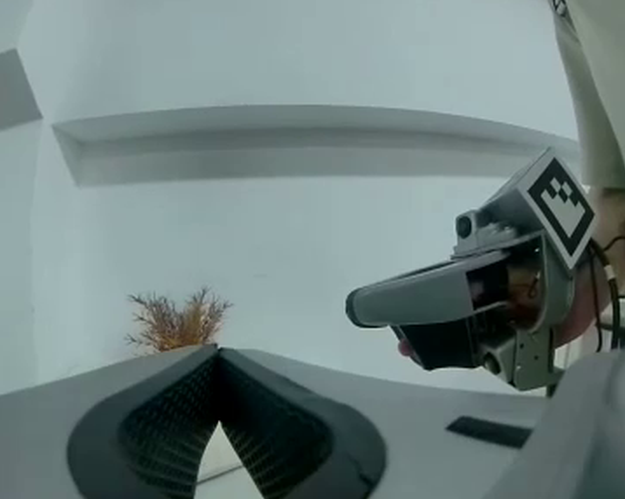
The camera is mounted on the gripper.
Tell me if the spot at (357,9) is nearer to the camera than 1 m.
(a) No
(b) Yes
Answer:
b
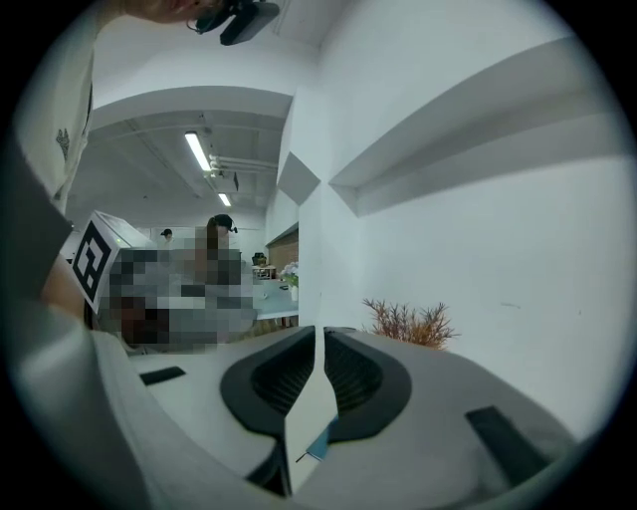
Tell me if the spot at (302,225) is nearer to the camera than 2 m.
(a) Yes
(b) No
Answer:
a
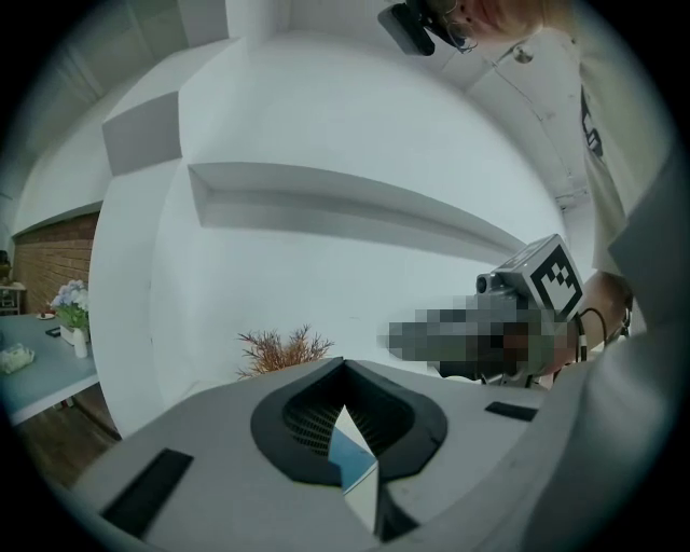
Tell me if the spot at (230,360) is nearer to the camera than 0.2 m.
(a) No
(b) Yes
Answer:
a
